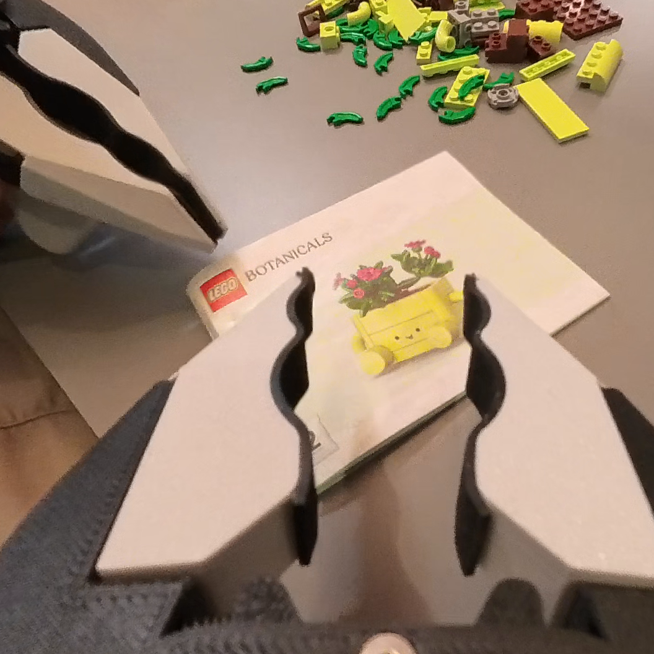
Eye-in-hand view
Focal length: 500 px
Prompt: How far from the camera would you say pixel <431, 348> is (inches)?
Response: 7.2 in from the camera.

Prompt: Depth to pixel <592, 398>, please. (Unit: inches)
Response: Roughly 3.3 in from the viewpoint.

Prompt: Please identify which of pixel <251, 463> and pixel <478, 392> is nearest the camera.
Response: Pixel <251, 463> is closer.

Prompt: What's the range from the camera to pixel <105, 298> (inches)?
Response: Somewhere near 9.2 in.

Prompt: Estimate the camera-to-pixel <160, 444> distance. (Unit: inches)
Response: Pixel <160, 444> sits about 3.3 in away.

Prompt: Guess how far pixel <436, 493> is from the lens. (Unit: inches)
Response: 6.2 in from the camera.

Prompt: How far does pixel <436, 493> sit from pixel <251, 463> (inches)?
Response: Around 3.8 in.

